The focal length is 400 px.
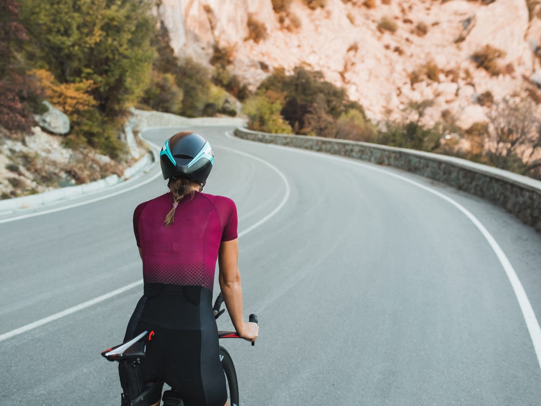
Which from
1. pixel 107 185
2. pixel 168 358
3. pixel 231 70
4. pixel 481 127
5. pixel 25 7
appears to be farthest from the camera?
pixel 231 70

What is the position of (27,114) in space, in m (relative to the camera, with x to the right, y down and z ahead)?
(-8.04, -2.92, 12.83)

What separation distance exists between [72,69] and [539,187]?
18.1 meters

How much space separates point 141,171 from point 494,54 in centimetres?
8004

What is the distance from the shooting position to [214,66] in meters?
67.0

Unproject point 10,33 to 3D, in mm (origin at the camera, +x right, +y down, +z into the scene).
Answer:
(-8654, -5634, 12931)

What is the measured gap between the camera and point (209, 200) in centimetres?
184

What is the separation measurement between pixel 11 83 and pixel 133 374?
14437 mm

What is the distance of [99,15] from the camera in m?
16.6

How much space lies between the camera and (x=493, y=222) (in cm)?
944

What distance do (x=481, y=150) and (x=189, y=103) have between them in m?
38.5

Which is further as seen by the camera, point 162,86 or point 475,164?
point 162,86

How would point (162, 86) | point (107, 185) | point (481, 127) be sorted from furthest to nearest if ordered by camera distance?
point (162, 86) → point (481, 127) → point (107, 185)

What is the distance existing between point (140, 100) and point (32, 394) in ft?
159

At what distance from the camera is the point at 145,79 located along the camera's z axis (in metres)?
19.0

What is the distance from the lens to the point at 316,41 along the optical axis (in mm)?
76898

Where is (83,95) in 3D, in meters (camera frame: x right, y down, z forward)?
(-7.41, -4.25, 15.49)

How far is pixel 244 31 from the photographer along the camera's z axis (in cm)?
7251

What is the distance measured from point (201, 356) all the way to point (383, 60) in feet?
277

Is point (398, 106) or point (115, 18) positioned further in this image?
point (398, 106)

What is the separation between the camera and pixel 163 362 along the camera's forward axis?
1.74 metres

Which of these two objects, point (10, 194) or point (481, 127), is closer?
point (10, 194)

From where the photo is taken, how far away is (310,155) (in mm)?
22807
